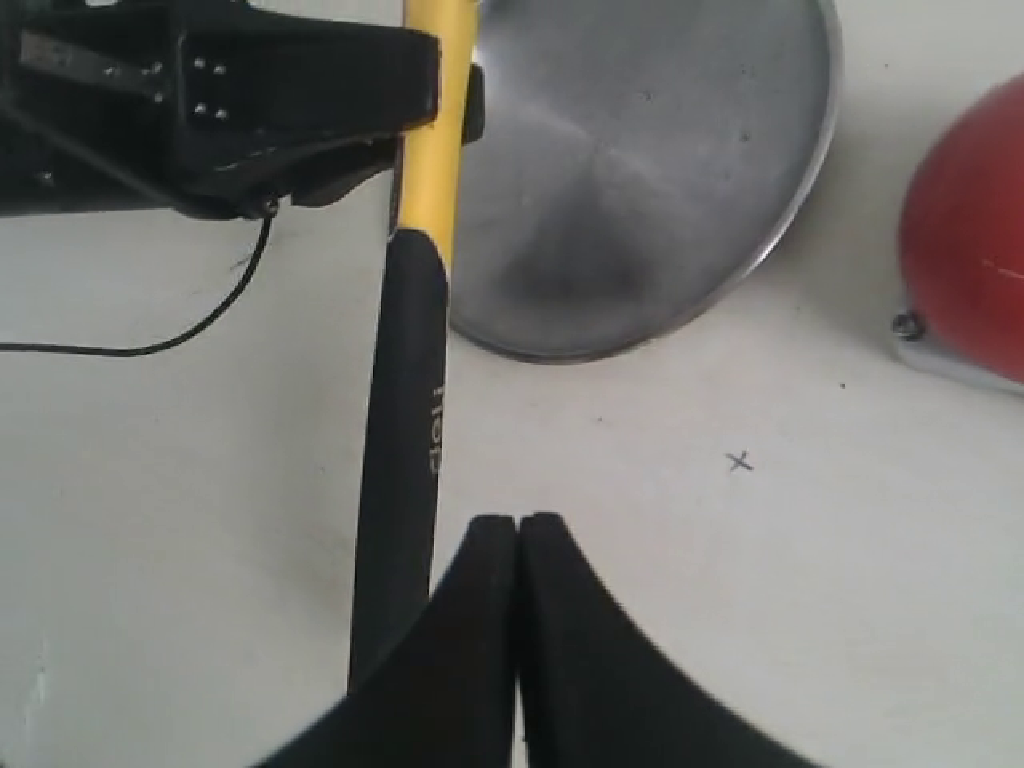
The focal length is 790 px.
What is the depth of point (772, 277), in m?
0.281
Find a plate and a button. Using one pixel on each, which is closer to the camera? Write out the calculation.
Plate: pixel (672, 144), depth ≈ 31.7 cm
Button: pixel (968, 240), depth ≈ 19.8 cm
Comparison: 19.8 < 31.7
Answer: button
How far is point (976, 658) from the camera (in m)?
0.223
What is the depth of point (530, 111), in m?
0.361
